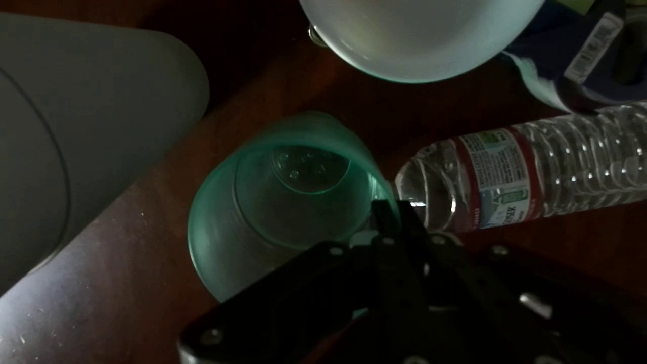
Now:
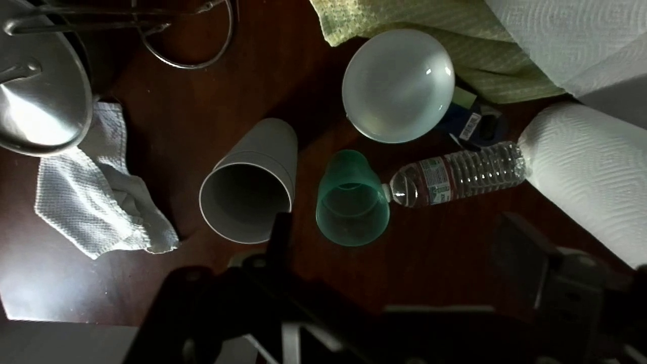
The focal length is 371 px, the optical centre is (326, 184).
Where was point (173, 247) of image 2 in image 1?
out of view
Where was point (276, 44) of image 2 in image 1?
out of view
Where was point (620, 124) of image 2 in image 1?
out of view
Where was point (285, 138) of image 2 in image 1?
[146, 52]
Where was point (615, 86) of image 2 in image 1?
out of view
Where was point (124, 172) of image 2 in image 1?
out of view
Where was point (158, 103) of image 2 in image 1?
out of view
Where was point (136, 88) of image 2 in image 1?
out of view
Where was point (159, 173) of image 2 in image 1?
out of view
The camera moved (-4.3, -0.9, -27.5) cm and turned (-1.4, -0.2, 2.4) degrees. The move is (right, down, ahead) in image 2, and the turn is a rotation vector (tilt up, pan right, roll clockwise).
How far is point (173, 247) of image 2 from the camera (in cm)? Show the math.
Match in image 1: out of view, so can't triangulate
Depth by eye ≈ 60.8 cm
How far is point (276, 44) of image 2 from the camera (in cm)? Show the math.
Match in image 1: out of view, so can't triangulate
Depth by eye ≈ 48.7 cm
